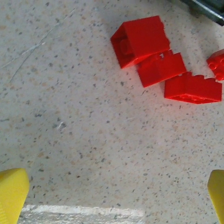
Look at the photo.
How big is the red bricks near (x=162, y=70) along its longest side in centimeters?
Answer: approx. 4.2 cm
How much jaw opening does the red bricks near (x=162, y=70) require in centimeters?
Answer: approx. 2.4 cm
Range to the red bricks near (x=162, y=70) in centimeters?
Answer: approx. 15.8 cm
